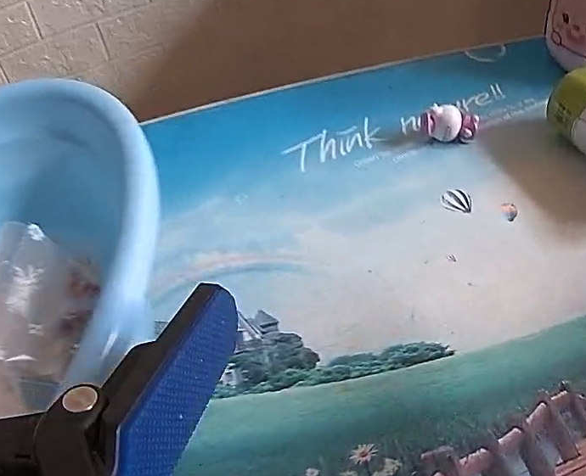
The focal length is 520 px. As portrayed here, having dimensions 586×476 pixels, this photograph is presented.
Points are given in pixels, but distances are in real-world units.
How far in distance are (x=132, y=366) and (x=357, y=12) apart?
809mm

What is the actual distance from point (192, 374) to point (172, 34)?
2.530 feet

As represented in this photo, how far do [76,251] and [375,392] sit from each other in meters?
0.165

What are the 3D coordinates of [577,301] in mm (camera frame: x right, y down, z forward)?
(129, 34, 216)

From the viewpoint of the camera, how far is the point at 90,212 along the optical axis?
0.843 ft

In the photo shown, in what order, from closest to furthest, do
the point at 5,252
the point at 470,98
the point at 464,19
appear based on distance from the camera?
the point at 5,252
the point at 470,98
the point at 464,19

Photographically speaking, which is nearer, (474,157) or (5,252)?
(5,252)

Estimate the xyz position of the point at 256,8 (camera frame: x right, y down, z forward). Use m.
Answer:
(-0.069, -0.350, 0.762)

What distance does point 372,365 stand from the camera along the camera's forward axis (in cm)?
22.2

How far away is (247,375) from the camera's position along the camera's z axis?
231 millimetres

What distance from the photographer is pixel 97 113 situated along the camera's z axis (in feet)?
0.721

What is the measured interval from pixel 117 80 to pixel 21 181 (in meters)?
0.604

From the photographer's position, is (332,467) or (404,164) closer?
(332,467)

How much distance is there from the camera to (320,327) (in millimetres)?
240

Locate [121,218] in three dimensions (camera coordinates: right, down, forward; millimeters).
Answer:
(-58, -5, 169)

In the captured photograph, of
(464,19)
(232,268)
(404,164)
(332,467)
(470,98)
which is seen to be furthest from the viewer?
(464,19)

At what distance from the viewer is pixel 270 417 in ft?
0.710

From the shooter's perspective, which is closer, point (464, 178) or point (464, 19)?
point (464, 178)

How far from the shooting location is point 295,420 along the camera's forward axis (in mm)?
213

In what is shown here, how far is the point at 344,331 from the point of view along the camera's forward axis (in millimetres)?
236

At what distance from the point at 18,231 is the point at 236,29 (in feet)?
2.092

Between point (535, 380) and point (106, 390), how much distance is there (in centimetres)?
17.7

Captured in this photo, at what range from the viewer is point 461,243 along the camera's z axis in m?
0.253
